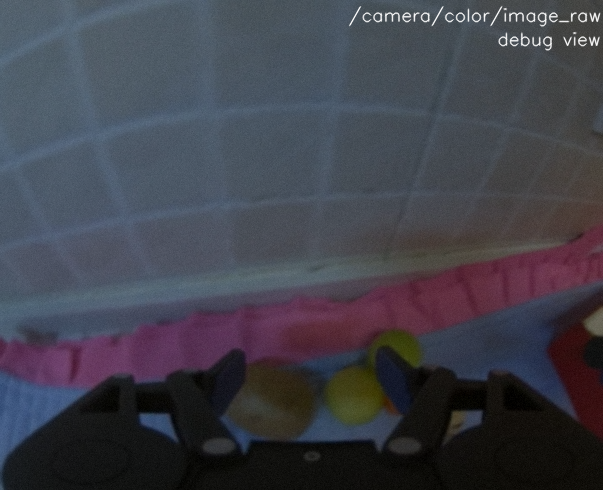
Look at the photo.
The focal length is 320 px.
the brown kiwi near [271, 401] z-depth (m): 0.194
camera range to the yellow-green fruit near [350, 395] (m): 0.204
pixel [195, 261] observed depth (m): 0.264
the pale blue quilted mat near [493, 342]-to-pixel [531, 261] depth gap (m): 0.055
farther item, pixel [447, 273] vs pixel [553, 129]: pixel [447, 273]
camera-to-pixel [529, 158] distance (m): 0.238
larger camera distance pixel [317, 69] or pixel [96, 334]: pixel [96, 334]
